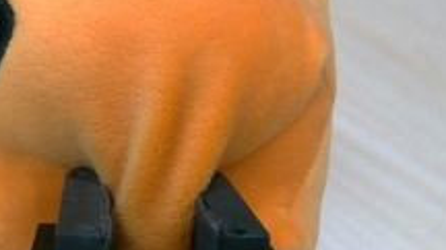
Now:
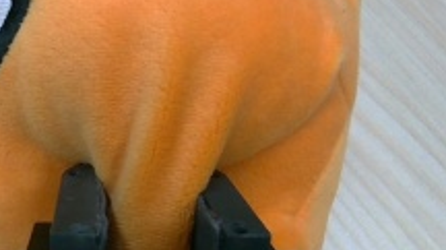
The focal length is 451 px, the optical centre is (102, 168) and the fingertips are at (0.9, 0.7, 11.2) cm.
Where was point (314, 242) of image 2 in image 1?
[310, 241]
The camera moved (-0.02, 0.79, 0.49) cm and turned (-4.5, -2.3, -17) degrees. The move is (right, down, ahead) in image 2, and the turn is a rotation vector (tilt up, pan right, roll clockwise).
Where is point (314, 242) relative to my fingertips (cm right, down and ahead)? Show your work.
In image 1: (310, 241)
Lens distortion: small
Corrected for the turn = (310, 241) rotated by (4.5, 2.3, 17) degrees = (303, 267)
Shift in y = 267 - 242 = 25 px
Pixels from centre = 267 - 168 = 99 px
Depth = (focal length × move down - pixels from centre × move ahead) / shift = (451 × 0.79 - 99 × 0.49) / 25 = (356.29 - 48.51) / 25 = 307.78 / 25 = 12.3 cm
Right of the camera = (x - centre x) × depth / focal length = (314 - 102) × 12.3 / 451 = 5.8 cm
Down from the camera = (y - centre y) × depth / focal length = (242 - 168) × 12.3 / 451 = 2.0 cm
From the fingertips = (right, down, depth) - fingertips = (5.8, 2.0, 12.3) - (0.9, 0.7, 11.2) = (4.9, 1.3, 1.1) cm
Between the fingers? maybe
